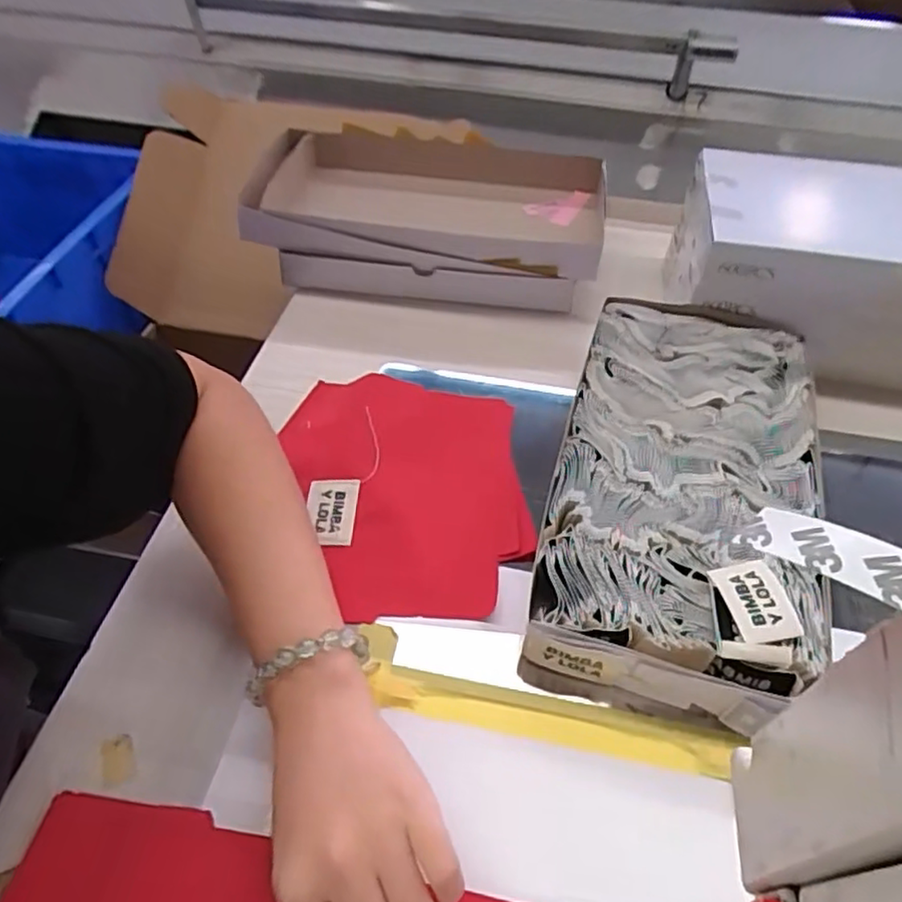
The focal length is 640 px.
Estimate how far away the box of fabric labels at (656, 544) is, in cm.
43.5
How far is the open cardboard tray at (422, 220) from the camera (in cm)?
64.3
